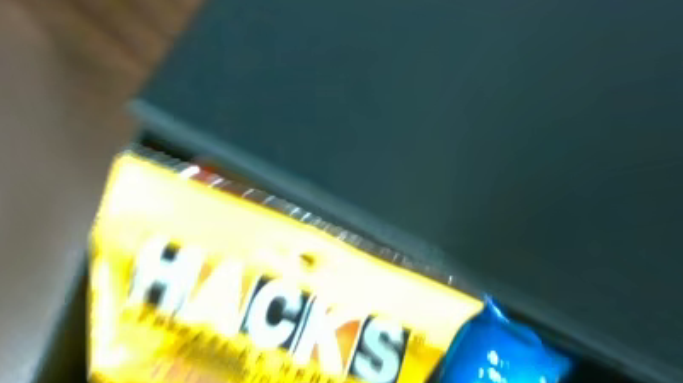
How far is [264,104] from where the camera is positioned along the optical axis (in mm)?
154

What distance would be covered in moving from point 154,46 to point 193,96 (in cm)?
10.2

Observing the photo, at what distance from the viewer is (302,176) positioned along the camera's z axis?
0.488ft

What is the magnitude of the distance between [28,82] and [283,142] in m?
0.161

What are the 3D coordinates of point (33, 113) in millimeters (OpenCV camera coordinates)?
(-142, -37, 243)

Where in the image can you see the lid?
[506,125]

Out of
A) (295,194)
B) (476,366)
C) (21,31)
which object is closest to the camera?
(295,194)

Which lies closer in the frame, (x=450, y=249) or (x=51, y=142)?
(x=450, y=249)

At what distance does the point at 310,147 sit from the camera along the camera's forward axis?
0.499ft

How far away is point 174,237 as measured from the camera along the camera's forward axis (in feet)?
0.481

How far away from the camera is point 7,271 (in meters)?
0.247

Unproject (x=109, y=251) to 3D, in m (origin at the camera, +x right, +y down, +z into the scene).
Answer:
(-0.064, 0.016, 0.146)

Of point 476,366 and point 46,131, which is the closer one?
point 476,366

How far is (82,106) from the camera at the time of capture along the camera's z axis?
9.48 inches

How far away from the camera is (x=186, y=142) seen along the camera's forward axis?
0.149 meters

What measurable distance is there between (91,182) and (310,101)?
137mm

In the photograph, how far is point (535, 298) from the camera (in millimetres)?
148

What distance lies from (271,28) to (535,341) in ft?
0.430
